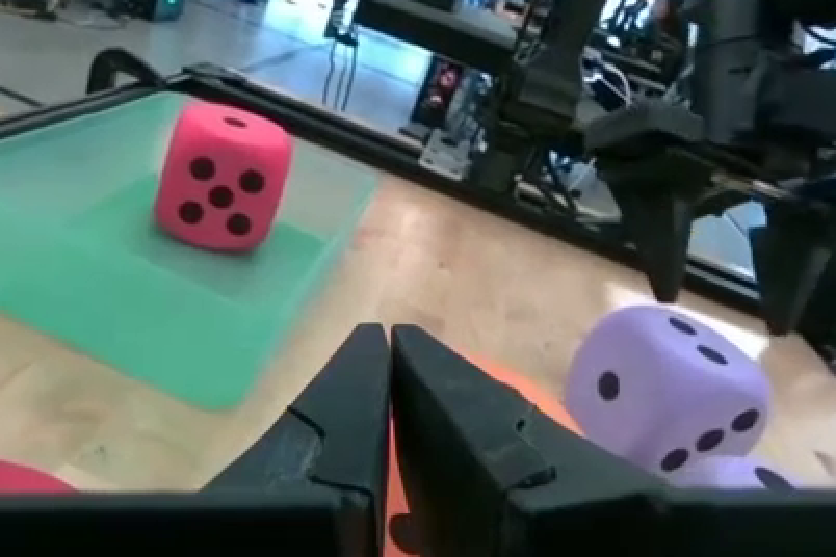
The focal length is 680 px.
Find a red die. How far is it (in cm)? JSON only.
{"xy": [229, 148], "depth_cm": 43.7}
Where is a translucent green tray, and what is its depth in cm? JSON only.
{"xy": [169, 308], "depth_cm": 31.0}
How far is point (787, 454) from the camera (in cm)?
49.3
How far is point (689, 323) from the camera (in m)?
0.394
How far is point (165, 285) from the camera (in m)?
0.305
